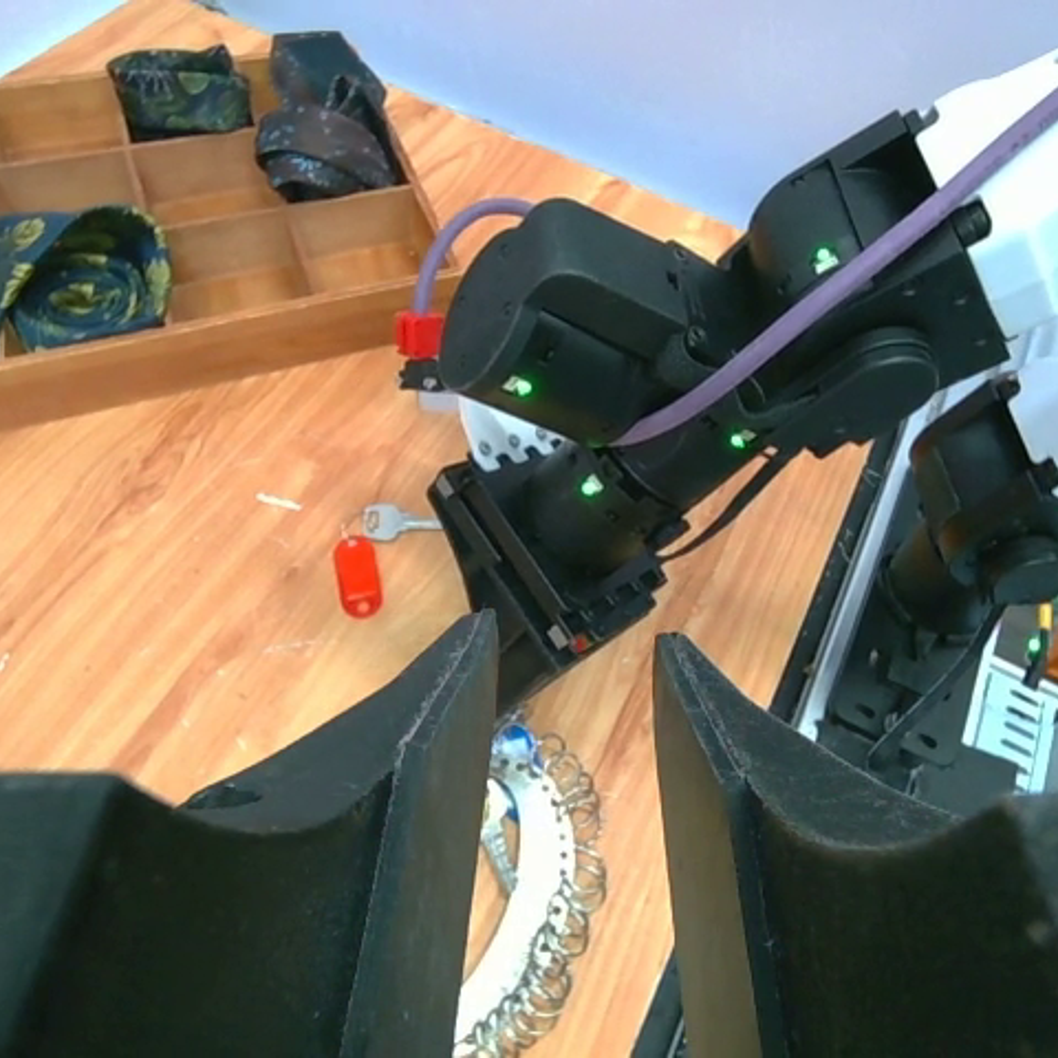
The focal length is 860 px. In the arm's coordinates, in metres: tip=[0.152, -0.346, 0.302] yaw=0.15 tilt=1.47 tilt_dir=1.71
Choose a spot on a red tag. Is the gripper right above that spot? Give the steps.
Red tag: pixel (355, 567)
Going straight down, the gripper lands at: (511, 930)
Gap right in the image ≈ -0.096 m
Gap up in the image ≈ 0.176 m
Image right, in the arm's axes = (cos(yaw), sin(yaw)) = (cos(0.15), sin(0.15)) = (0.989, 0.149)
Image up, in the arm's axes = (-sin(yaw), cos(yaw)) = (-0.149, 0.989)
Move = gap right × image right + gap up × image up = -0.096 × (0.989, 0.149) + 0.176 × (-0.149, 0.989) = (-0.121, 0.160) m
New position = tip + move = (0.152, -0.346) + (-0.121, 0.160) = (0.031, -0.186) m
Length of the move = √((-0.121)² + 0.160²) = 0.201 m
Lined up (within 0.02 m)? 0.201 ≥ 0.02, so no
